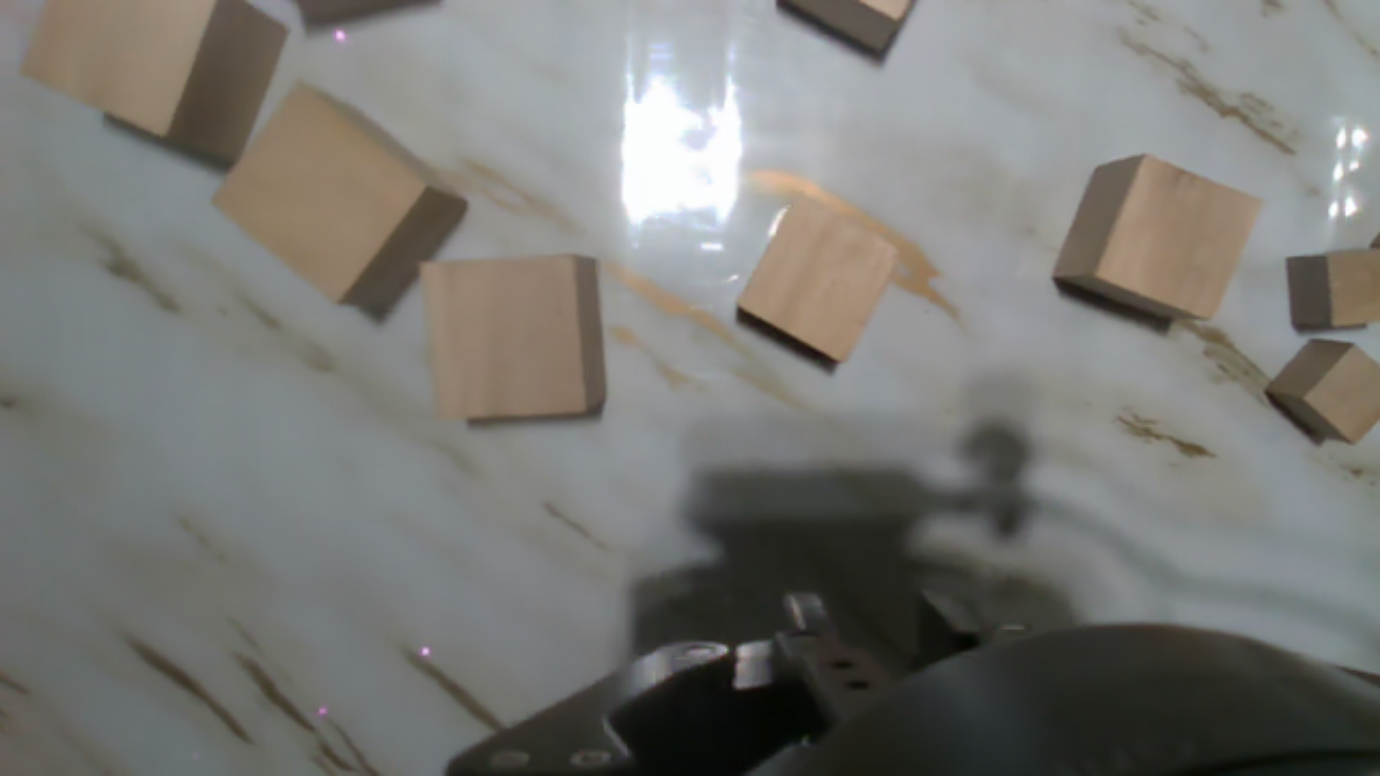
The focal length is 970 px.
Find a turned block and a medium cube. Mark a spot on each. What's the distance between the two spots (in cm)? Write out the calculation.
Turned block: pixel (164, 61), depth ≈ 36.1 cm
Medium cube: pixel (822, 276), depth ≈ 37.6 cm
Gap across the image ≈ 25.7 cm
Depth gap = 37.6 - 36.1 = 1.5 cm
Straight-line distance = √(gap across the image² + depth gap²) = √(25.7² + 1.5²) = 25.7 cm
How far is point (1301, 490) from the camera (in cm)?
43.3
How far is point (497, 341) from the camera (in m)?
0.370
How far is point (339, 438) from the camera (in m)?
0.433
